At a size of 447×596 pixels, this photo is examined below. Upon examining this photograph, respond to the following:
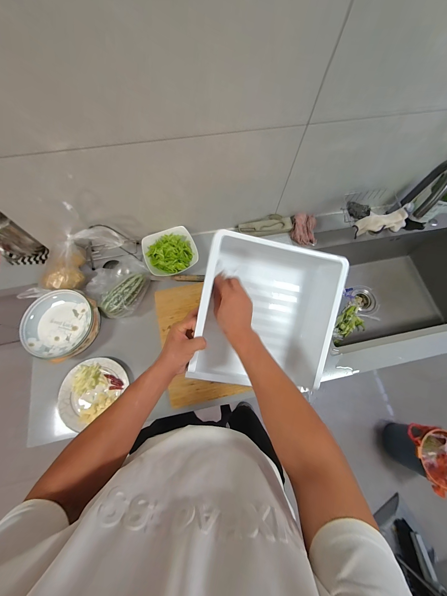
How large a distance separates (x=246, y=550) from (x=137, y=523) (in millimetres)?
125

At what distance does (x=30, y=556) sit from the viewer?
209mm

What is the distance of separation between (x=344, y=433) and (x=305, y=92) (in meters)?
1.770

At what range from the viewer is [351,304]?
39.80 inches

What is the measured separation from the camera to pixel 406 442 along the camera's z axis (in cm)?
135.6

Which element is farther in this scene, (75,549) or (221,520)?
(221,520)

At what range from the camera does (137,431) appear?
0.408 metres

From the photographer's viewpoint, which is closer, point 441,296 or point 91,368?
point 91,368

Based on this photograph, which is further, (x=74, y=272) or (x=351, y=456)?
(x=351, y=456)

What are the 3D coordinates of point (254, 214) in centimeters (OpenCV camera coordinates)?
(11.1, -30.3, 81.5)

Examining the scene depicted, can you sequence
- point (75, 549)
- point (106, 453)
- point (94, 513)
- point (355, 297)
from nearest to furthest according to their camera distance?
point (75, 549)
point (94, 513)
point (106, 453)
point (355, 297)

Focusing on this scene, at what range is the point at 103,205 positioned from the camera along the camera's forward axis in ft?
2.216

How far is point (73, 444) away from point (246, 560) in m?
0.305

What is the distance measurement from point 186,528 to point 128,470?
12.7 cm

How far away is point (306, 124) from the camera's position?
54.8 cm

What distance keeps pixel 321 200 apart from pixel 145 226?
623 millimetres

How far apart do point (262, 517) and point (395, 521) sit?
157.6cm

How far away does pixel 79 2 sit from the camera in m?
0.364

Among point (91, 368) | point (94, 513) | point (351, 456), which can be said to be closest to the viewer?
point (94, 513)

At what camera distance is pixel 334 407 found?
1.540m

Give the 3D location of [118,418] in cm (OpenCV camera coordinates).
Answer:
(-18.3, 21.2, 39.4)

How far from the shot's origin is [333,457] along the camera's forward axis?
1.031 ft

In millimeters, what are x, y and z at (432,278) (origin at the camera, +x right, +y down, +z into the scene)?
(1037, -98, 1118)
